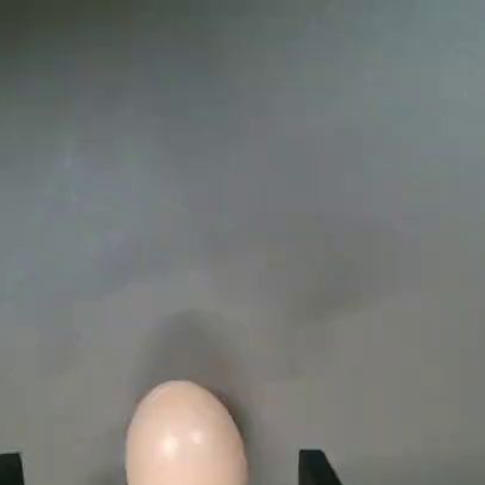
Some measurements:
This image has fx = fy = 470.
**Specify the displacement of the fingertips to the egg, resolved along the gripper's left-right, up-down and forward-back axes. [mm]**
7 millimetres right, 5 millimetres up and 10 millimetres back

